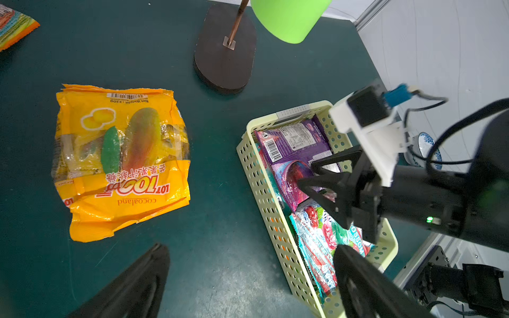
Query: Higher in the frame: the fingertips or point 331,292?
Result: the fingertips
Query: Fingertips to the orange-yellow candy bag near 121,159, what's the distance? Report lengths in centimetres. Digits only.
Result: 21.1
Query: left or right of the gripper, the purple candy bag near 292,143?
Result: right
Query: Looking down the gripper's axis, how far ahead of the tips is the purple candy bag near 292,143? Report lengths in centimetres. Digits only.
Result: 21.8
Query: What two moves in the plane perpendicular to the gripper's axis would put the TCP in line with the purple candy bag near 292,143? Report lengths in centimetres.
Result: right 7.0, down 3.5
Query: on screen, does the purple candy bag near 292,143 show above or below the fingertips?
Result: above
